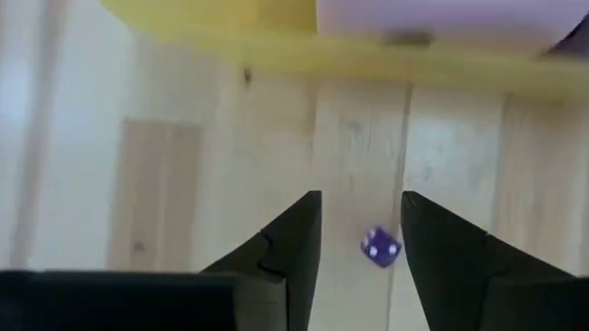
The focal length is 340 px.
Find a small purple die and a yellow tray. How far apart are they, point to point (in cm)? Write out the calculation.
Small purple die: pixel (382, 247), depth ~ 14.6 cm
Yellow tray: pixel (230, 3), depth ~ 16.1 cm
Gap across the image ~ 13.1 cm
Depth gap = 16.1 - 14.6 = 1.5 cm
Distance = sqrt(gap across the image**2 + depth gap**2) = sqrt(13.1**2 + 1.5**2) = 13.2 cm
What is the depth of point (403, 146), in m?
0.160
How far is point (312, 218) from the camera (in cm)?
8.3
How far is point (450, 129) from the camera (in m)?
0.161
